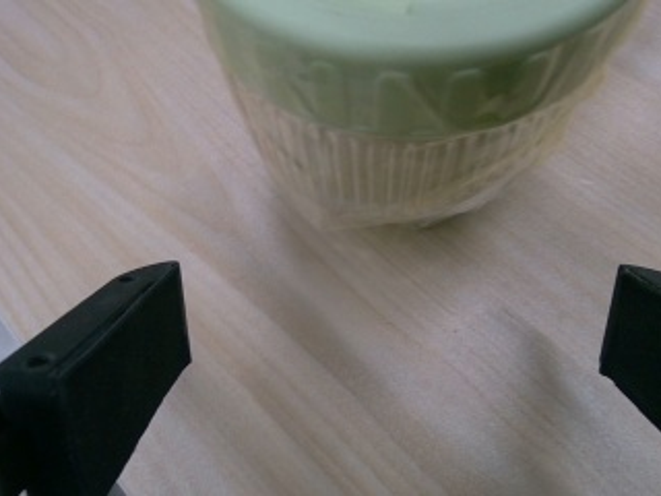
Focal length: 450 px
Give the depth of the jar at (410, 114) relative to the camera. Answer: Roughly 2.6 inches.
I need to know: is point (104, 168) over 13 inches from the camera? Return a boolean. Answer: False
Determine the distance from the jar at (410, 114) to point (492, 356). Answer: Roughly 3.0 inches.
